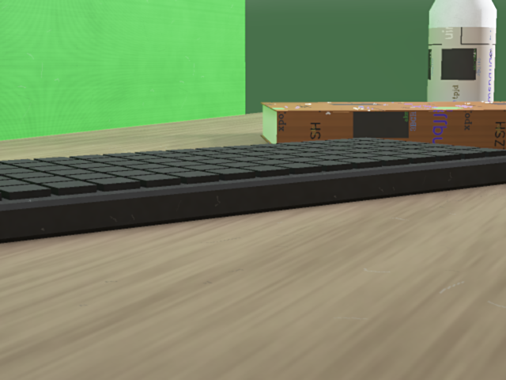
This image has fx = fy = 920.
- point 13,232 depth estimate: 327 mm
- the keyboard at pixel 226,182 depth: 386 mm
- depth separation point 496,315 to point 269,111: 521 mm
- estimated 3D distance, point 134,197 to the keyboard at pixel 226,182: 47 mm
- point 13,232 to point 308,145 dist: 239 mm
